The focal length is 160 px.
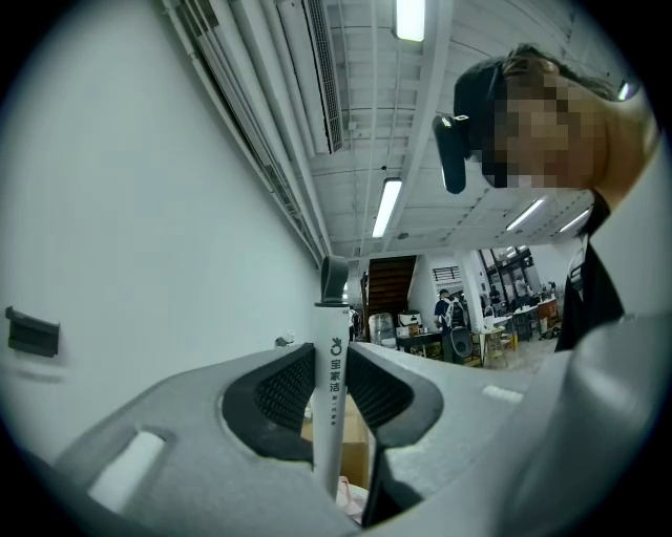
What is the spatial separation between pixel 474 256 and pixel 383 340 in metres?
3.60

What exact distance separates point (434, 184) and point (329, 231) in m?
1.98

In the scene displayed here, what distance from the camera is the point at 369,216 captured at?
2.67 m

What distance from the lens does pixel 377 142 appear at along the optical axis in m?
1.43

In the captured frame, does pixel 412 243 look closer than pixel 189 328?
No

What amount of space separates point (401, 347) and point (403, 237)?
2095mm

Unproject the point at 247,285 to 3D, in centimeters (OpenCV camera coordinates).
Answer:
(-68.9, 16.5, 121.4)

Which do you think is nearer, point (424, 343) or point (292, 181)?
point (292, 181)

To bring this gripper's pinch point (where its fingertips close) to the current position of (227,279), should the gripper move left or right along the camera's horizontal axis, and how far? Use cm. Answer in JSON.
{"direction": "left", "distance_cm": 72.8}

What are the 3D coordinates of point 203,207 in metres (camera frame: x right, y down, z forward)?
(-0.788, -0.363, 0.790)

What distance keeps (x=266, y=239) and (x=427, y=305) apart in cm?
385.8

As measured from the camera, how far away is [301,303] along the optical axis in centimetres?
259.9

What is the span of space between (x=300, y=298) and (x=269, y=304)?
107.1cm

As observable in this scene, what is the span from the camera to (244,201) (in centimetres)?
124.3

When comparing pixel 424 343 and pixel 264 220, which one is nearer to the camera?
pixel 264 220

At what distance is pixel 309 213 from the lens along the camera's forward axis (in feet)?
6.53

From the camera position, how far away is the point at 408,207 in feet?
8.05

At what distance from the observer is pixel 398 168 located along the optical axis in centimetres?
174.3

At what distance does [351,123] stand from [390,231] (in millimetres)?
1970

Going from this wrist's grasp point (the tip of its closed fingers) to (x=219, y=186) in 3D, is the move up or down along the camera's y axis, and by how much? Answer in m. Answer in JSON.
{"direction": "up", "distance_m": 0.627}

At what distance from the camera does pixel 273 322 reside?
1572 millimetres

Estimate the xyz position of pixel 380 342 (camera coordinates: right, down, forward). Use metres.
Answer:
(1.261, 1.961, 3.718)

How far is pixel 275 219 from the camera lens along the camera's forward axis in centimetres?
189.3

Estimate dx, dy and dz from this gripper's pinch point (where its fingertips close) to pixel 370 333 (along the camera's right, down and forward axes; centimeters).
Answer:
(111.9, 189.6, 420.4)

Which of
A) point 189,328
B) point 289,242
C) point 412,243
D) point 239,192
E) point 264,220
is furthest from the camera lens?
point 412,243

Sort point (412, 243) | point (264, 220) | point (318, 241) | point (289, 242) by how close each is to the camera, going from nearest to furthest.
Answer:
point (264, 220) < point (289, 242) < point (318, 241) < point (412, 243)

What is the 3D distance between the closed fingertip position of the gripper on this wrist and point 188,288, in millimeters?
942
